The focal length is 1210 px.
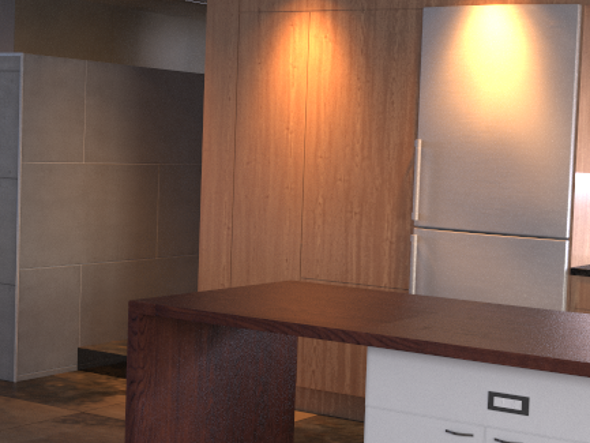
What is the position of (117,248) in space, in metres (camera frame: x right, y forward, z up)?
(-1.26, 8.84, -0.20)

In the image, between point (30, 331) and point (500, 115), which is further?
point (30, 331)

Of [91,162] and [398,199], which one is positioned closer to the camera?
[398,199]

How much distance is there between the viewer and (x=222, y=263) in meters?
7.73

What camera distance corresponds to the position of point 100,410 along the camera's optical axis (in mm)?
7361

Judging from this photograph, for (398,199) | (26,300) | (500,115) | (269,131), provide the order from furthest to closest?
(26,300) > (269,131) > (398,199) > (500,115)

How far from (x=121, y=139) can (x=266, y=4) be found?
1850 millimetres

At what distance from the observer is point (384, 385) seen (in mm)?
4558

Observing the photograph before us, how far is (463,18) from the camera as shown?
21.7 feet

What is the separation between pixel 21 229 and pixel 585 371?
500 centimetres

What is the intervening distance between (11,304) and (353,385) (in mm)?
2435

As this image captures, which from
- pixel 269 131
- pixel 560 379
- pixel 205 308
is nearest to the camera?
pixel 560 379

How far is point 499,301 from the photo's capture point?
21.4ft

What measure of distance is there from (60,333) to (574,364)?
5144mm

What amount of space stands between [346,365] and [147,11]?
3443 millimetres

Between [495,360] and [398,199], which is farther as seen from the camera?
[398,199]

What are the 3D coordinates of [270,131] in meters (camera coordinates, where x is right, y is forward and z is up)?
(-0.15, 7.48, 0.55)

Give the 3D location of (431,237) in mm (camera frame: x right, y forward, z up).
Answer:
(769, 6776, -92)

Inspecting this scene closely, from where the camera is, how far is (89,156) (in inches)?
337

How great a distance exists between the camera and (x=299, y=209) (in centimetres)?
737

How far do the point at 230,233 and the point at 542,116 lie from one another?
227 centimetres

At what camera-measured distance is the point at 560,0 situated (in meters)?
6.32

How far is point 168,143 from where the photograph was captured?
9.19 metres
